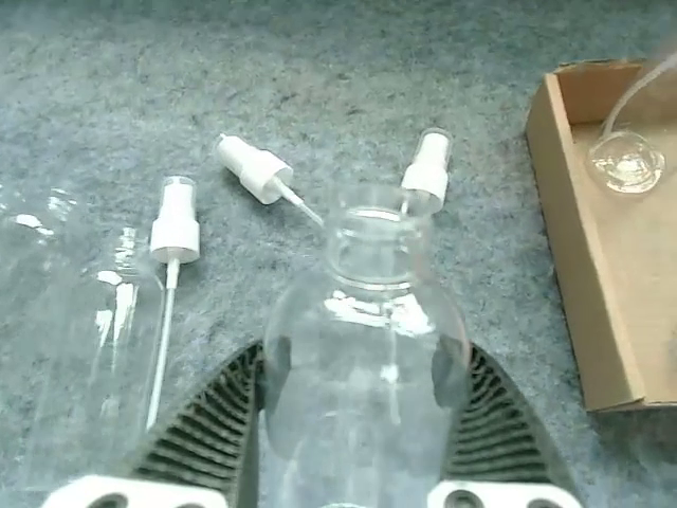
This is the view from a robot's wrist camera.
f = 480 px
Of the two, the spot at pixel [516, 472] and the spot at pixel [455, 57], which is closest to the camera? The spot at pixel [516, 472].
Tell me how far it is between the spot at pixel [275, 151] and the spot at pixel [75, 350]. 141 mm.
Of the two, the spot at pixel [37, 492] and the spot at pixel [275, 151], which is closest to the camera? The spot at pixel [37, 492].
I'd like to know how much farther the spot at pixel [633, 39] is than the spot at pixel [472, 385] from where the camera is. 178 mm.
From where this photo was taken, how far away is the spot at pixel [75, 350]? 227 mm.
